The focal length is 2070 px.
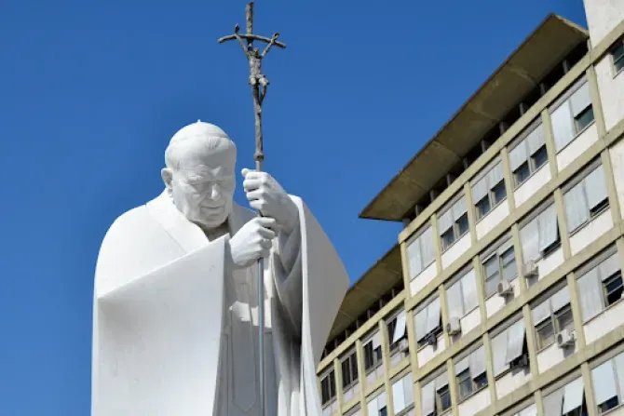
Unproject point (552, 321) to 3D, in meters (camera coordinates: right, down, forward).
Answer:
(6.62, 3.12, 56.84)

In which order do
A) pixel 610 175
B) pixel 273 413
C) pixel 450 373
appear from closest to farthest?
pixel 273 413
pixel 610 175
pixel 450 373

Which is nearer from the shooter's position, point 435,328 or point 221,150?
point 221,150

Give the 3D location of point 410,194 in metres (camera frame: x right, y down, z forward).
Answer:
(3.34, -0.44, 70.22)

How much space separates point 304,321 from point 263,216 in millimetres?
679

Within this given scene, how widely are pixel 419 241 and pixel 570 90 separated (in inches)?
525

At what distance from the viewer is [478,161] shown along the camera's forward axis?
64675mm

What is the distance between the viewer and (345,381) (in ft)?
258

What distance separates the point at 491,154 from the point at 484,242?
276 centimetres

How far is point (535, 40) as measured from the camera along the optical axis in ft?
192

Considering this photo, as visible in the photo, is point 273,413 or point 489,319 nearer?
point 273,413

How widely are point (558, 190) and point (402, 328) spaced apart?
1468 cm

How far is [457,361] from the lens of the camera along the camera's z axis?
6472 cm

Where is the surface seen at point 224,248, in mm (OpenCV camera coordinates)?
(-515, 243, 12241)

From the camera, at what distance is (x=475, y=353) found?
62980 millimetres

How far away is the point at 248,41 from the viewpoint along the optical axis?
13100mm

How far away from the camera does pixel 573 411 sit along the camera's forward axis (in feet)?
179

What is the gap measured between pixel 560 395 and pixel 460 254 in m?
10.7

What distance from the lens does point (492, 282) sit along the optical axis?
62.5m

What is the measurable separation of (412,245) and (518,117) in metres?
9.37

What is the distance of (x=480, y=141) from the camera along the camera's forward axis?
2570 inches

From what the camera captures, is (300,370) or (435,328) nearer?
(300,370)

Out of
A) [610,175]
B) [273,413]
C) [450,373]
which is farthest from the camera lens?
[450,373]
